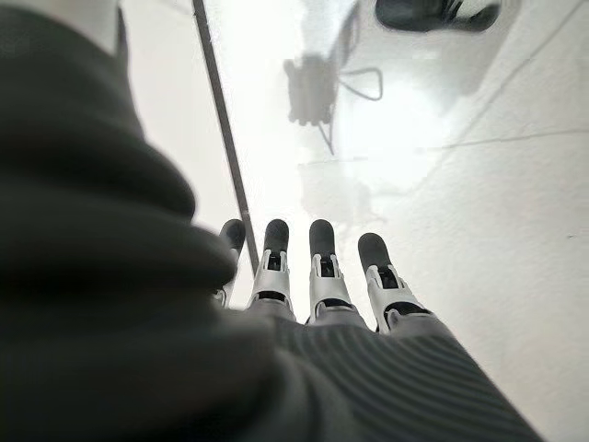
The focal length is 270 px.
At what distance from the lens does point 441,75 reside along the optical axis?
1.568 feet

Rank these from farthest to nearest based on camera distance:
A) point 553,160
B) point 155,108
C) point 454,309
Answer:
point 454,309
point 553,160
point 155,108

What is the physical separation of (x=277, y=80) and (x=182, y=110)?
23.0cm

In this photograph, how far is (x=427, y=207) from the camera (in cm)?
55.2

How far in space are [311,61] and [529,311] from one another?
2.212ft

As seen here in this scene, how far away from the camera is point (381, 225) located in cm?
58.8

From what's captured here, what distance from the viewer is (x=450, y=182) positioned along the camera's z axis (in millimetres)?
527

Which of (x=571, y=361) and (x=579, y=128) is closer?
(x=579, y=128)

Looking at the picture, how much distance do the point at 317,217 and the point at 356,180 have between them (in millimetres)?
117

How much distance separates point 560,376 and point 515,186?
46.0 centimetres

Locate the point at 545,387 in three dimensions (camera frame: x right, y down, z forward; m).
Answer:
(0.623, 0.374, 0.599)

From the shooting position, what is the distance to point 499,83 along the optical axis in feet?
1.497

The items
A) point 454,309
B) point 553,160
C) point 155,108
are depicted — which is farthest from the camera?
point 454,309

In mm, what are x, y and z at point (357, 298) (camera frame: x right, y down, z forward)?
(208, 183, 659)

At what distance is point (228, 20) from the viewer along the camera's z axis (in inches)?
21.22

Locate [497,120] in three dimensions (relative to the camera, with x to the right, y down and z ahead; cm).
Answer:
(39.5, -17.9, 47.4)

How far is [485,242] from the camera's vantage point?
21.37 inches

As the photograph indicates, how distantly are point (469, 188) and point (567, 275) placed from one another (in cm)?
25.6

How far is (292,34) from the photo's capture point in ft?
1.703

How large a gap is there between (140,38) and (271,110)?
28.4 cm

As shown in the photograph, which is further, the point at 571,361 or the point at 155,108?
the point at 571,361

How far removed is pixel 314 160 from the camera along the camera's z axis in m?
0.583
